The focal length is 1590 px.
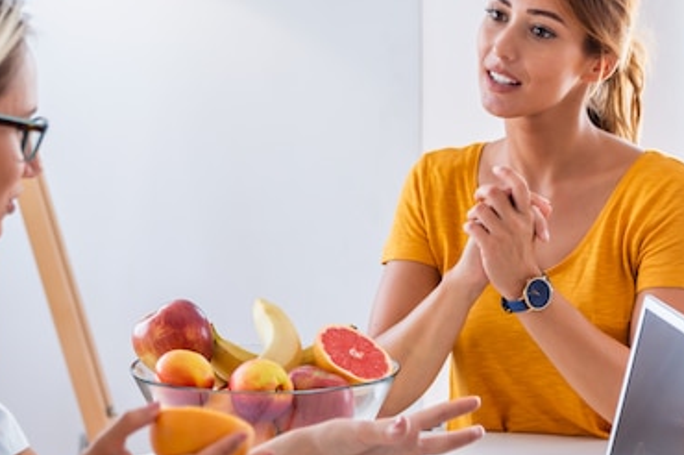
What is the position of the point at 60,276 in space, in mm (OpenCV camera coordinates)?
(-537, 94, 3021)

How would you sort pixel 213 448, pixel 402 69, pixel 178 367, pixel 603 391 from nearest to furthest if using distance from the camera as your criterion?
pixel 213 448, pixel 178 367, pixel 603 391, pixel 402 69

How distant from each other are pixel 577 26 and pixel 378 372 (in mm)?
731

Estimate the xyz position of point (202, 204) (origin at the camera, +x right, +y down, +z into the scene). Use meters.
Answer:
(-0.28, -0.05, 3.25)

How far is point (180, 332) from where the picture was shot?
163 cm

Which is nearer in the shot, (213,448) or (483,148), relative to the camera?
(213,448)

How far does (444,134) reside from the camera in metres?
3.08

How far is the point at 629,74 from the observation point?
2.30m

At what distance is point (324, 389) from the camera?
151 centimetres

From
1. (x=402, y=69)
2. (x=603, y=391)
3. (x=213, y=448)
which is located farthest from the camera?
(x=402, y=69)

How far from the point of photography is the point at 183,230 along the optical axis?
3265 mm

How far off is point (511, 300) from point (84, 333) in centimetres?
129

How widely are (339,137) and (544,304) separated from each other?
123 cm

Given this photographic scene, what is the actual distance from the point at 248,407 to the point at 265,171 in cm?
175

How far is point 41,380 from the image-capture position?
339cm

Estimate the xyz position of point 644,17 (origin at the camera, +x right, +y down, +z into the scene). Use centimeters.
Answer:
(64, -44, 340)

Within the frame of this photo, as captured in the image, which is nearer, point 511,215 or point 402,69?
point 511,215

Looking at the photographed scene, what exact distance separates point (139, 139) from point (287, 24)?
40cm

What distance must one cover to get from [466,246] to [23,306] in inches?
60.4

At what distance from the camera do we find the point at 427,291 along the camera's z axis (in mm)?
2235

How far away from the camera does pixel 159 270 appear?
330cm

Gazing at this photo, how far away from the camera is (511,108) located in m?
2.14
